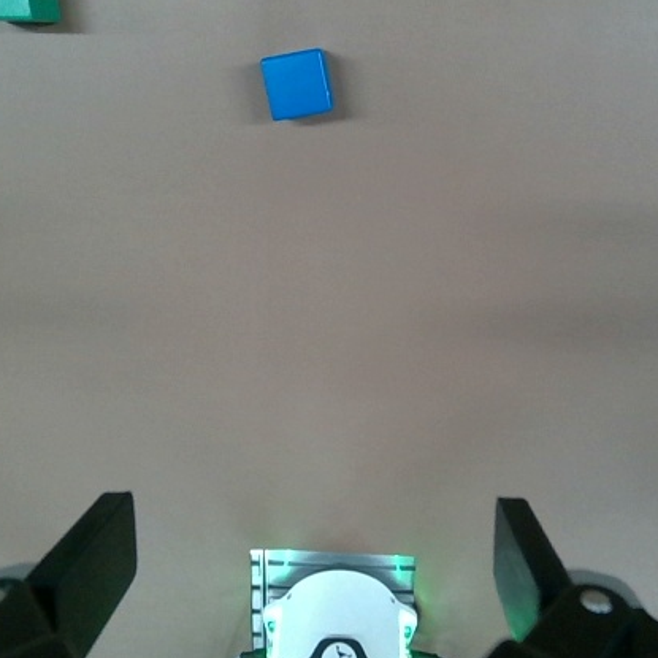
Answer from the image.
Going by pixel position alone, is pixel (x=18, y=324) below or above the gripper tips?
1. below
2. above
2.
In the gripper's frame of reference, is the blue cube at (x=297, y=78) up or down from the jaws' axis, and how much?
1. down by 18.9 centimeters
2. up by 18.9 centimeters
2.
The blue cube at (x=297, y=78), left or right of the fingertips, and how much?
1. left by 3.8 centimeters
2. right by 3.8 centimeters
1.
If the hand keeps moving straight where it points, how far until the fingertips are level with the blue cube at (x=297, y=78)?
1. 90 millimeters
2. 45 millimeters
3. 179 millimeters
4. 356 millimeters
4.
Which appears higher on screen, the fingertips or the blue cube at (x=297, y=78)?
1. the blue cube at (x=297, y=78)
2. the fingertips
1.
